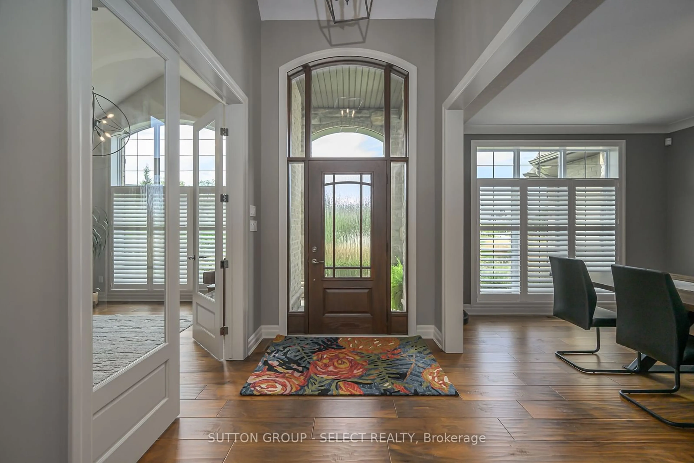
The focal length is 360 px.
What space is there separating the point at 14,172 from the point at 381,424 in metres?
2.17

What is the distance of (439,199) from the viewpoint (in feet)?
12.3

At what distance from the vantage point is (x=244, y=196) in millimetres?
3324

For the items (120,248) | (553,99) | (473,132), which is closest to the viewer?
(120,248)

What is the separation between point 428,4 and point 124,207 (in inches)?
145

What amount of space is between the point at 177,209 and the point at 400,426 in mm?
1904

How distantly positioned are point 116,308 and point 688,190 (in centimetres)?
679

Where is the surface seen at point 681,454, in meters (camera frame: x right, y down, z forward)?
(1.79, 1.19, 1.95)

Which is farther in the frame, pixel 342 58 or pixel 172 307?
pixel 342 58

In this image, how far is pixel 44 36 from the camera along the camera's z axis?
4.18 ft

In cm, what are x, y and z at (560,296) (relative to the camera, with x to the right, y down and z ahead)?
(204, 62, 348)

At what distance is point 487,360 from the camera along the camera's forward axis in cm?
336

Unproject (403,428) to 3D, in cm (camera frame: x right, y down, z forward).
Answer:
(34, 119, 220)

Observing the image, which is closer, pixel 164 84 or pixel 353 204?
pixel 164 84

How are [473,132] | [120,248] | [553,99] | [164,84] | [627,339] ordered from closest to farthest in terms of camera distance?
[120,248] → [164,84] → [627,339] → [553,99] → [473,132]

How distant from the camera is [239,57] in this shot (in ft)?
10.6

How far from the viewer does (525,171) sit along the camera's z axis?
537 cm

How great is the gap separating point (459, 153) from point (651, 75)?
2163 mm

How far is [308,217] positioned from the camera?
13.3 feet

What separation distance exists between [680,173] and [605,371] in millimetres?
3891

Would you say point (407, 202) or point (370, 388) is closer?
point (370, 388)

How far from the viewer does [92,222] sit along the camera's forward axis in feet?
5.03

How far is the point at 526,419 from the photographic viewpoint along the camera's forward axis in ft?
7.53
